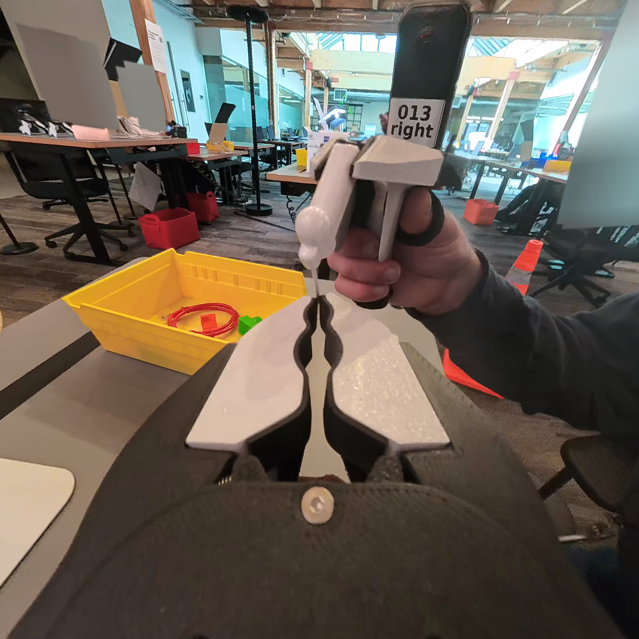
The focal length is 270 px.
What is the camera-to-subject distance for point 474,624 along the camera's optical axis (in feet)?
0.121

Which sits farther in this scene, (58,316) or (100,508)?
(58,316)

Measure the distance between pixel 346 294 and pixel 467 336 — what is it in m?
0.144

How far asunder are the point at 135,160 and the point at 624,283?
4.302 m

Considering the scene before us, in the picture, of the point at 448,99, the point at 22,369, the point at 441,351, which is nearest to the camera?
the point at 448,99

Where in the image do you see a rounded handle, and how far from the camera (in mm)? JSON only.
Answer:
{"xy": [330, 200], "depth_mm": 99}

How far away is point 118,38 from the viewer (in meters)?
4.658

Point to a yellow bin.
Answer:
[138,311]

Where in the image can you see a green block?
(249, 323)

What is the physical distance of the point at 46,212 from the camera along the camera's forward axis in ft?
10.988

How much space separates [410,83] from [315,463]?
36.2 centimetres

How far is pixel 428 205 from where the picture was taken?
152mm

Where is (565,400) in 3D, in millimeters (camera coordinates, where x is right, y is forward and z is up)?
(283, 308, -93)

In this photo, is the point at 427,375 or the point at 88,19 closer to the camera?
the point at 427,375

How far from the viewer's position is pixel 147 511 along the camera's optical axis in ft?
0.170

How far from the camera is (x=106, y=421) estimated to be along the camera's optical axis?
0.337 meters

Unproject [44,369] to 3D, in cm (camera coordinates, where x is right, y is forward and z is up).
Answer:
(-40.9, 39.9, -7.4)

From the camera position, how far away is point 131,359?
16.77 inches

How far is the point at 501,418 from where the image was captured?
120.7 cm

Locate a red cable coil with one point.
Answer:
(204, 316)

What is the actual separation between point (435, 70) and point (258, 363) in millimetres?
227
